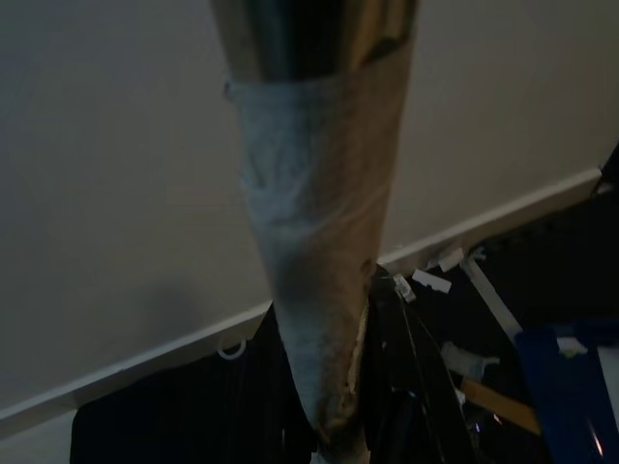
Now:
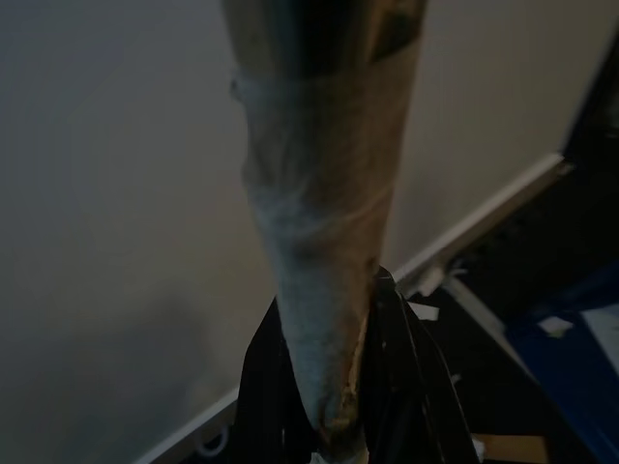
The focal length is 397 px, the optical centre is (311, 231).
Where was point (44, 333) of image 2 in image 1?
[144, 202]
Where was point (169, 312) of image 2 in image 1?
[236, 215]
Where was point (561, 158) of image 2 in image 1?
[600, 174]
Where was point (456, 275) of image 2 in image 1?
[475, 259]
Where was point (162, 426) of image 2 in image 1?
[196, 320]
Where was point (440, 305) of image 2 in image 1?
[452, 282]
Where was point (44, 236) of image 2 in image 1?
[172, 118]
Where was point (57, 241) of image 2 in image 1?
[179, 125]
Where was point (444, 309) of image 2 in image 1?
[457, 286]
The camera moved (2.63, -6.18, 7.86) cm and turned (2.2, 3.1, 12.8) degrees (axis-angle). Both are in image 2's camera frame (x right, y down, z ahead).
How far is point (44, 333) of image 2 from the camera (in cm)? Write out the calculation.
Match in image 1: (144, 202)
Lens distortion: small
Corrected for the turn = (144, 202) rotated by (-2.2, -3.1, -12.8) degrees = (118, 258)
Parallax in y = 258 − 333 = -75 px
Pixels from centre = 258 − 231 = 27 px
Depth = (focal length × move down − pixels from centre × move ahead) / parallax = (397 × (-6.18) − 27 × 7.86) / (-75) = (-2453.46 − 212.22) / (-75) = -2665.68 / (-75) = 35.5 cm
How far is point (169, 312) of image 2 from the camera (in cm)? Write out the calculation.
Match in image 1: (236, 215)
Lens distortion: small
Corrected for the turn = (236, 215) rotated by (-2.2, -3.1, -12.8) degrees = (214, 250)
Parallax in y = 250 − 312 = -62 px
Pixels from centre = 250 − 231 = 19 px
Depth = (focal length × move down − pixels from centre × move ahead) / parallax = (397 × (-6.18) − 19 × 7.86) / (-62) = (-2453.46 − 149.34) / (-62) = -2602.8 / (-62) = 42.0 cm
